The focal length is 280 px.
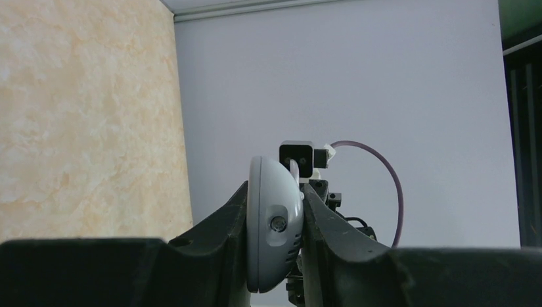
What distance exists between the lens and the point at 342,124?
83.5cm

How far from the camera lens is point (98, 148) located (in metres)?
0.471

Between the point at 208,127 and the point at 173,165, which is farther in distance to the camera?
the point at 208,127

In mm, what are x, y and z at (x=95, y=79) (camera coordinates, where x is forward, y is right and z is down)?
(478, -294, -124)

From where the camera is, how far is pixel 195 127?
884 millimetres

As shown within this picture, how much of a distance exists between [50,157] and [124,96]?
0.693 ft

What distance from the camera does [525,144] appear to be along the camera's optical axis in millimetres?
2074

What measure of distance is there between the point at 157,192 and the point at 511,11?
8.019 ft

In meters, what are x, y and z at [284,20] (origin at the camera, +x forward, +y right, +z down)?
(0.844, 0.041, -0.397)

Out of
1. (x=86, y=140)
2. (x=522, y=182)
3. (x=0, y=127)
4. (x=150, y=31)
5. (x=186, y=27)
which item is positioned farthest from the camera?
(x=522, y=182)

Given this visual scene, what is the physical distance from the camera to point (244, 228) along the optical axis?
0.318 ft

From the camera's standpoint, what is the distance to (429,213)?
817 mm

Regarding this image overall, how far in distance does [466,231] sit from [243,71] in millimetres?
808

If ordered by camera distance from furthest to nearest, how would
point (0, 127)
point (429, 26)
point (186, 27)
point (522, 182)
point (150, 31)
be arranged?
point (522, 182) → point (186, 27) → point (429, 26) → point (150, 31) → point (0, 127)

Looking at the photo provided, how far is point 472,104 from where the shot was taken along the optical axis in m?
0.790

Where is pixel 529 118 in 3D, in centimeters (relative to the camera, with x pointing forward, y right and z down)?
(203.4, 190.8, -25.7)

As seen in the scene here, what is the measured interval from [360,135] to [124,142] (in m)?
0.614

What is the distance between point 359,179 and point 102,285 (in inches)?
33.66

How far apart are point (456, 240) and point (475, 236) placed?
0.177ft

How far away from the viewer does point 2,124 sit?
0.326 m

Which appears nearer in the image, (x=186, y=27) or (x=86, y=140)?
(x=86, y=140)

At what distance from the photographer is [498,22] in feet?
2.540

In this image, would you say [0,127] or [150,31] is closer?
[0,127]
